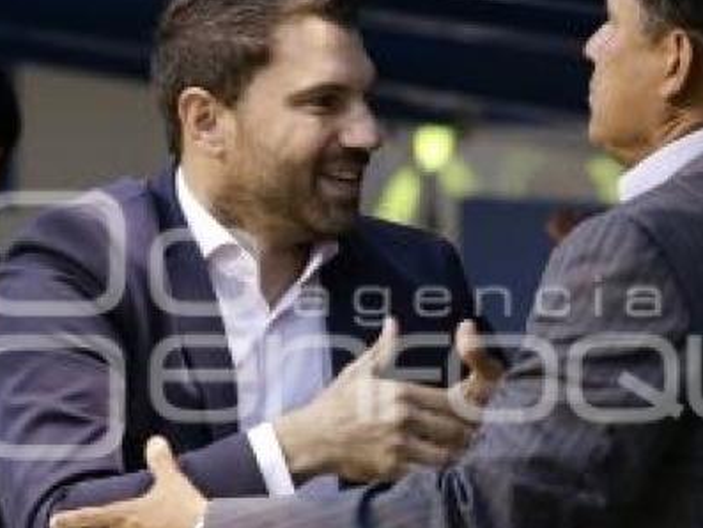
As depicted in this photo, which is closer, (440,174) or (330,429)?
(330,429)

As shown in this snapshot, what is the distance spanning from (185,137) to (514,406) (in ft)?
4.51

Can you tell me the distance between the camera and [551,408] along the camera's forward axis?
8.01 m

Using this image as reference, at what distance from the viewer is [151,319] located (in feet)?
29.8

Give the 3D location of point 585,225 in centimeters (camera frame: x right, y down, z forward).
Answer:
(24, -4, 812)

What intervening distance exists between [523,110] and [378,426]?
1008cm

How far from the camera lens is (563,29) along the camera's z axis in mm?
15113

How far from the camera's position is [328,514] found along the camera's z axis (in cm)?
819

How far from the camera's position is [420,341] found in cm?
938

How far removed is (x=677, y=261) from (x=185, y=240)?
1315mm

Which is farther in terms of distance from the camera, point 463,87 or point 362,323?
point 463,87

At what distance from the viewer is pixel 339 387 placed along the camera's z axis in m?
8.47

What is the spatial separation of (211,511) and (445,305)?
1249mm

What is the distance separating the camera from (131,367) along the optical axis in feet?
29.6

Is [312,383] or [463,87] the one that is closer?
[312,383]

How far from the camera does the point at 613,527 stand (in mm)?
8109

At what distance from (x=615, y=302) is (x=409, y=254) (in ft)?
5.40

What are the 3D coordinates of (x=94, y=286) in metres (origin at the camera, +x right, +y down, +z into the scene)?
(-0.29, 0.02, 9.04)

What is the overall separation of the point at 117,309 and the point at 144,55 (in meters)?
9.15

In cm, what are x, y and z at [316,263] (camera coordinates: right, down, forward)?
(-4, 0, 937)

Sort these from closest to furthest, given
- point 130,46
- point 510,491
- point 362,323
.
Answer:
point 510,491
point 362,323
point 130,46

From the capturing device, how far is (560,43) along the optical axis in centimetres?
1545

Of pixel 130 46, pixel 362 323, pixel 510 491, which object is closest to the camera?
pixel 510 491
